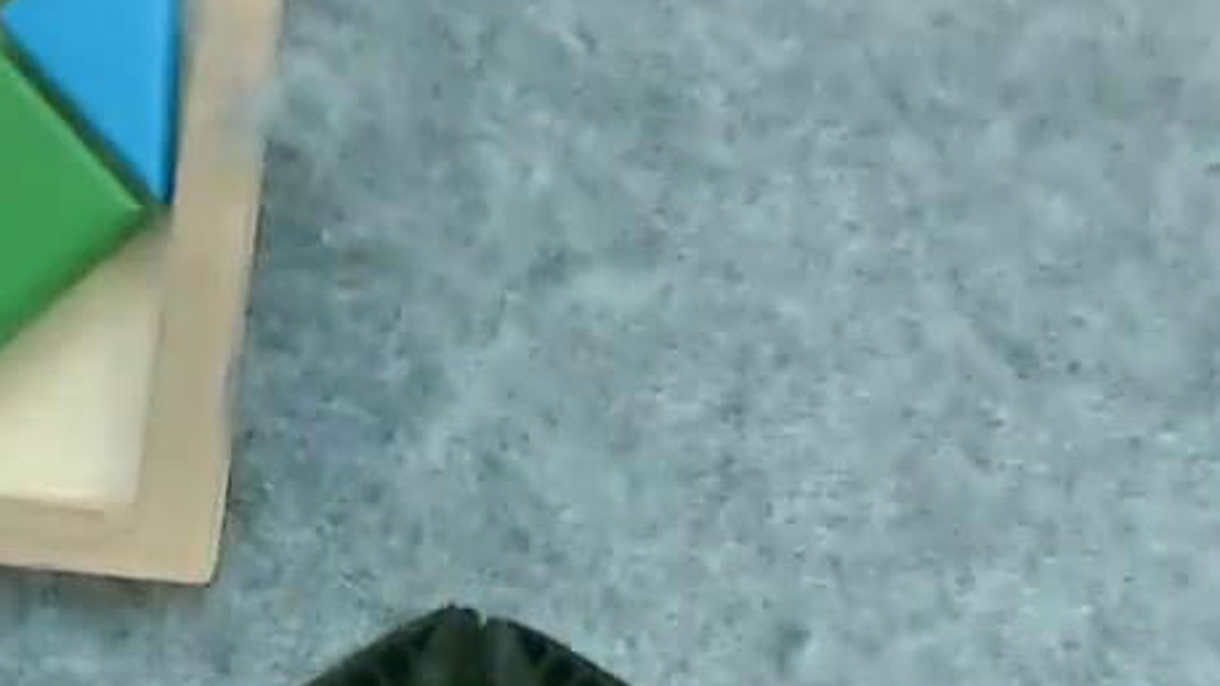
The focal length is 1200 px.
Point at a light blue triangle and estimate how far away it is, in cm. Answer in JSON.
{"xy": [94, 19], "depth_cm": 16.7}
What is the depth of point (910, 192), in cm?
18.1
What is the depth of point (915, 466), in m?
0.18
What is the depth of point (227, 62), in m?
0.17
